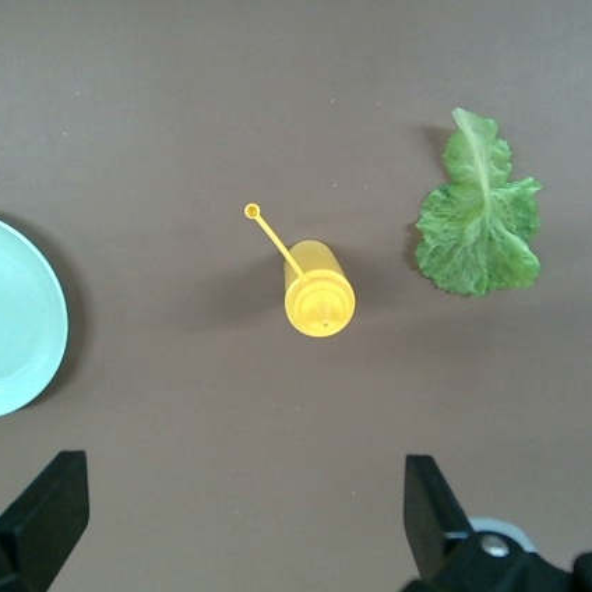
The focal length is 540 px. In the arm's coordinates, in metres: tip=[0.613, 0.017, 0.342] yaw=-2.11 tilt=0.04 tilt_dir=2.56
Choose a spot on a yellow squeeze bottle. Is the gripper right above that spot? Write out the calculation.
Yellow squeeze bottle: pixel (319, 299)
Where the gripper would land: (272, 275)
Error right in the picture ~ 0.034 m
Error up in the picture ~ 0.010 m, ignoring height (the point only appears below the landing spot because of the viewpoint)
Picture right, in the arm's axes = (cos(yaw), sin(yaw)) = (cos(-2.11), sin(-2.11)) = (-0.513, -0.858)
Picture up, in the arm's axes = (-sin(yaw), cos(yaw)) = (0.858, -0.513)
Move = error right * picture right + error up * picture up = 0.034 * (-0.513, -0.858) + 0.010 * (0.858, -0.513) = (-0.009, -0.034) m
Goal = tip + move = (0.613, 0.017) + (-0.009, -0.034) = (0.604, -0.017) m
Length of the move = sqrt((-0.009)**2 + (-0.034)**2) = 0.035 m
Lined up (within 0.02 m)? 0.035 >= 0.02, so no
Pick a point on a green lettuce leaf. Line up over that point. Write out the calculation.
Green lettuce leaf: pixel (479, 219)
Where the gripper would land: (272, 275)
Error right in the picture ~ 0.184 m
Error up in the picture ~ 0.052 m
Picture right, in the arm's axes = (cos(yaw), sin(yaw)) = (cos(-2.11), sin(-2.11)) = (-0.513, -0.858)
Picture up, in the arm's axes = (-sin(yaw), cos(yaw)) = (0.858, -0.513)
Move = error right * picture right + error up * picture up = 0.184 * (-0.513, -0.858) + 0.052 * (0.858, -0.513) = (-0.050, -0.185) m
Goal = tip + move = (0.613, 0.017) + (-0.050, -0.185) = (0.563, -0.168) m
Length of the move = sqrt((-0.050)**2 + (-0.185)**2) = 0.192 m
Lined up before the move (within 0.02 m)? 0.192 >= 0.02, so no
